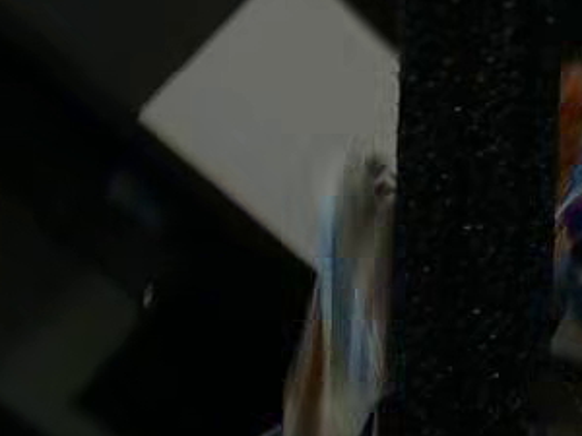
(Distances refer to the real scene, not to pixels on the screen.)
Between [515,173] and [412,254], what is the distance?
1.6 centimetres

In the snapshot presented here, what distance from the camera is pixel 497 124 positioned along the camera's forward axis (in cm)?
9.3

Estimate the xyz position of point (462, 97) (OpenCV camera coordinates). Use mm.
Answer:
(21, -14, 94)

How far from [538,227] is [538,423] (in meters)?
0.023

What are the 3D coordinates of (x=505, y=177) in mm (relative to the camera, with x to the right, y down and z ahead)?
(25, -5, 92)

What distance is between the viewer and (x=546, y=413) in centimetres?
8.7

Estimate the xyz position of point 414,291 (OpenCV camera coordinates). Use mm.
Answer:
(15, 9, 93)

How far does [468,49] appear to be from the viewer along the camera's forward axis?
9.4 cm

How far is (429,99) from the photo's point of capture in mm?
95

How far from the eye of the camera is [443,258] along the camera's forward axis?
92mm

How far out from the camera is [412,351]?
9.2 centimetres

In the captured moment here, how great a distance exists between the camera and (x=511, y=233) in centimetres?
9.1

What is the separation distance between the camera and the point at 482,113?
0.093m

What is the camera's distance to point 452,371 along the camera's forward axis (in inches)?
3.55
